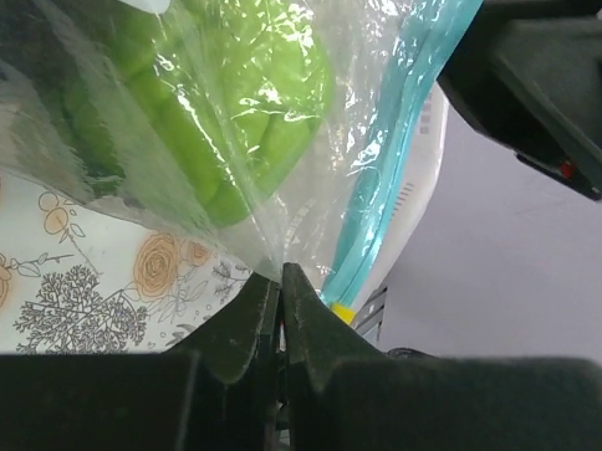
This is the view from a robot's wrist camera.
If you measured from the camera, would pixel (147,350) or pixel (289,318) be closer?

pixel (289,318)

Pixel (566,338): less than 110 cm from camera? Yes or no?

yes

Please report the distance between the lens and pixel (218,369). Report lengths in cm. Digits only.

7.0

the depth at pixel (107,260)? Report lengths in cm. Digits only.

24.9

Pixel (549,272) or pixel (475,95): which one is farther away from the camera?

pixel (549,272)

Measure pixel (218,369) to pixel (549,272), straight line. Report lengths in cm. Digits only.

71.4

